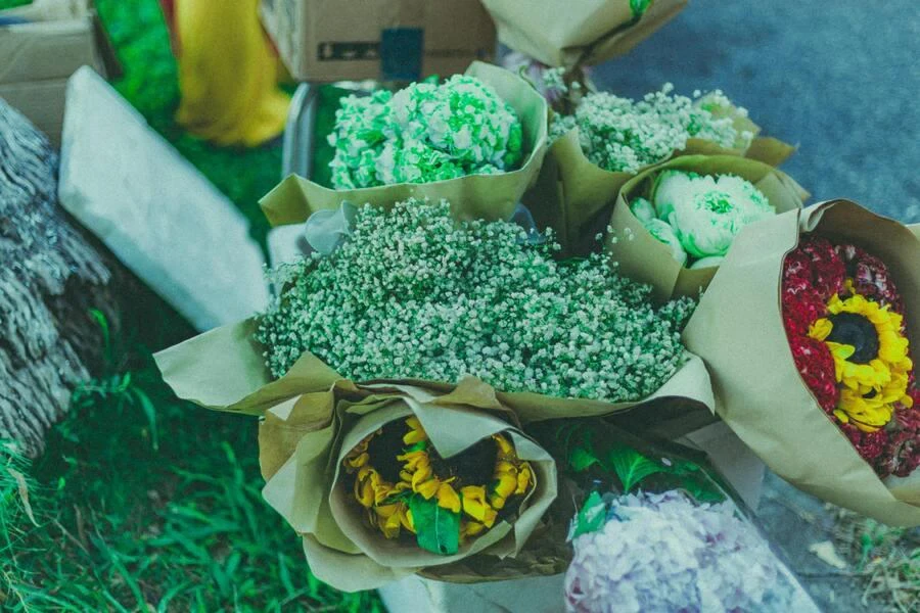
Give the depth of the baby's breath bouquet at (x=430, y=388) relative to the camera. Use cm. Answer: 107.8
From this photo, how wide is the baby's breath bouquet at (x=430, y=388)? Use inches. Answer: 18.2
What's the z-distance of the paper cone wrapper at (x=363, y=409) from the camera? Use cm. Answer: 105.9
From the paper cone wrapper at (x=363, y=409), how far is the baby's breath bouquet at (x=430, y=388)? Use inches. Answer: 2.5
